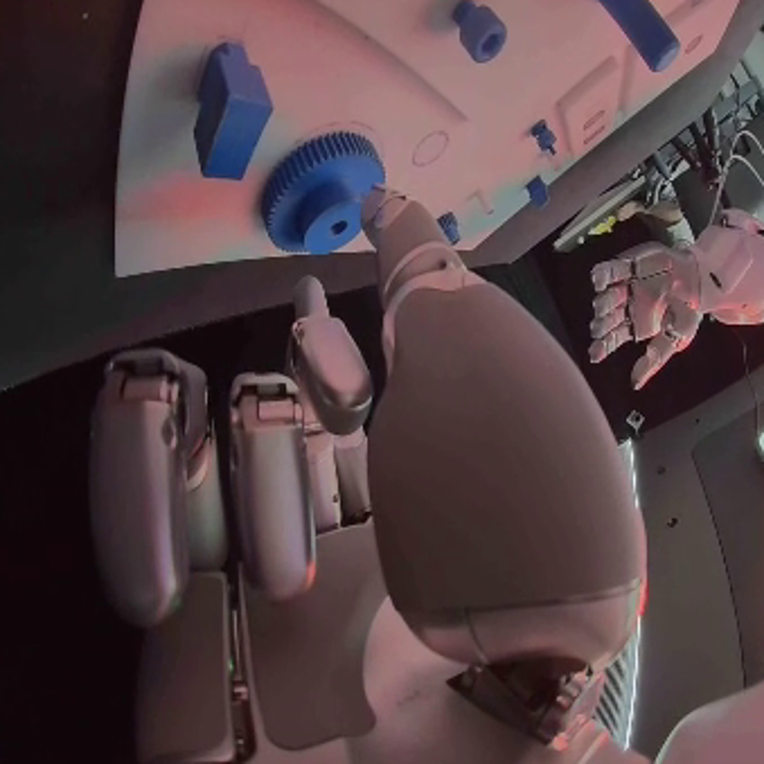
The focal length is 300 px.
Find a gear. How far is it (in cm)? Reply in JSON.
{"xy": [321, 190], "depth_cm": 12.0}
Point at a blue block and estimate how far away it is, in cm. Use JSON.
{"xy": [231, 109], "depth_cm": 5.7}
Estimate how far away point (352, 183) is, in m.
0.129
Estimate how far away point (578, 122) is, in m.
0.195
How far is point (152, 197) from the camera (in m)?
0.086
